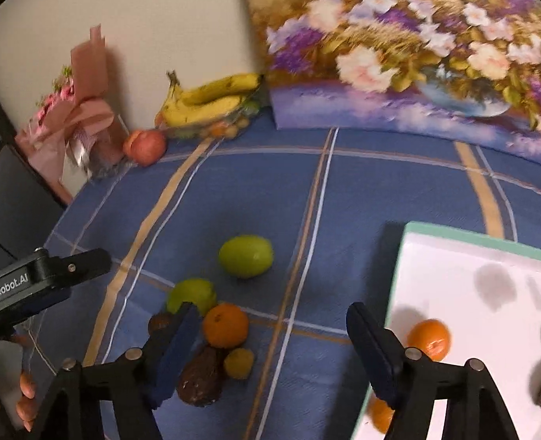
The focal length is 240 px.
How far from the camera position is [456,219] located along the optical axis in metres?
0.20

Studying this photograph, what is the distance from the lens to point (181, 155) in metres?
0.42

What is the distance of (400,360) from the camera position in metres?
0.06

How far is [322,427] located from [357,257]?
5.96 inches

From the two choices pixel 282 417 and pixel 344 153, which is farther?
pixel 344 153

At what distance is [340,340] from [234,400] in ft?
0.33

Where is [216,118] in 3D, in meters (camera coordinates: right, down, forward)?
(-0.090, -0.173, 0.377)

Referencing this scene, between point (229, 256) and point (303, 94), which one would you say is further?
point (303, 94)

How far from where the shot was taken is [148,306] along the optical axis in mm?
231

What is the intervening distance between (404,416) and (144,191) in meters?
0.43

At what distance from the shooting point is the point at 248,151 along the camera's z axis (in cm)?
35.8

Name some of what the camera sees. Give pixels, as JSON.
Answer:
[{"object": "white tray", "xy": [480, 349]}]

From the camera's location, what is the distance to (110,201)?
1.330ft

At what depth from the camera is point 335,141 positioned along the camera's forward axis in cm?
32.6

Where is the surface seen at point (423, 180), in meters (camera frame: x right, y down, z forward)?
(0.179, -0.051, 0.241)

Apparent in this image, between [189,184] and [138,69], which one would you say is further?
[138,69]

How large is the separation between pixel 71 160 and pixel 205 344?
0.54 metres

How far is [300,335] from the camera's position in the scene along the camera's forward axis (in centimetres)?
18.0
